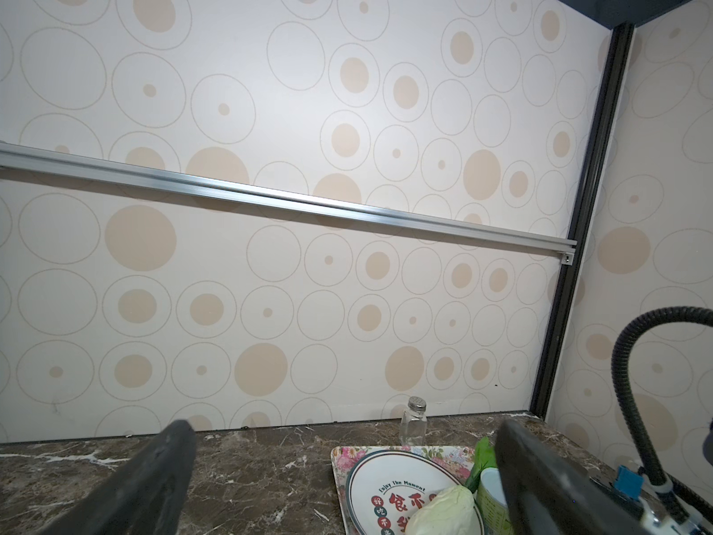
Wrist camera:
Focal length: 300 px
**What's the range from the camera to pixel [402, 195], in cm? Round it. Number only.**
65

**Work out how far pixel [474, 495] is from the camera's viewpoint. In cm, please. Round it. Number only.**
46

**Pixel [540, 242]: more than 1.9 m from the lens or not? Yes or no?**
No

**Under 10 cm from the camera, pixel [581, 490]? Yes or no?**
Yes

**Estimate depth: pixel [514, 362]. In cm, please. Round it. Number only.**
84

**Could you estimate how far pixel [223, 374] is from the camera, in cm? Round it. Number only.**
57

